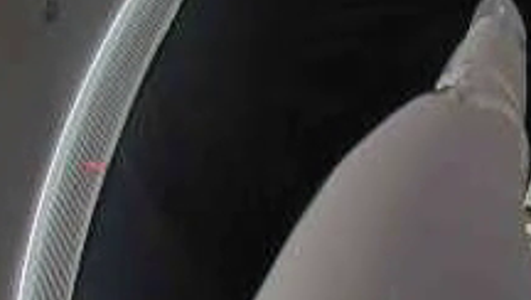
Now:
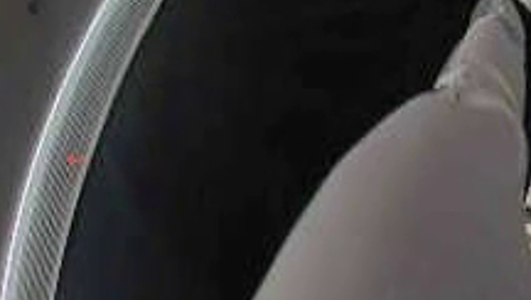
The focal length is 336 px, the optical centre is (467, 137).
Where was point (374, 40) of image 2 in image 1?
[391, 48]
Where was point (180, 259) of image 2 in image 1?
[195, 263]
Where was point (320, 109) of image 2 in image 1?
[337, 116]
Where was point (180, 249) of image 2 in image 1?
[195, 253]
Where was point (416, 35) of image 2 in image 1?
[433, 43]
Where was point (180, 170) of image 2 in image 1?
[195, 175]
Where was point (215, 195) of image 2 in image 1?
[230, 200]
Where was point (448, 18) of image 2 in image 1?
[464, 26]
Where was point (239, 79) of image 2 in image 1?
[255, 86]
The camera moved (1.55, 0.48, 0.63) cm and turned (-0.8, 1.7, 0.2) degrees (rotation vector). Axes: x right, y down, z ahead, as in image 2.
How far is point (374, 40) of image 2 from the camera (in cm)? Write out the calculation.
Same point in image 1: (391, 48)
Lens distortion: too large to triangulate
Depth by eye ≈ 87.3 cm
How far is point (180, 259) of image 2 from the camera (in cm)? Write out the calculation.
Same point in image 1: (195, 263)
Lens distortion: too large to triangulate
Depth by eye ≈ 73.2 cm
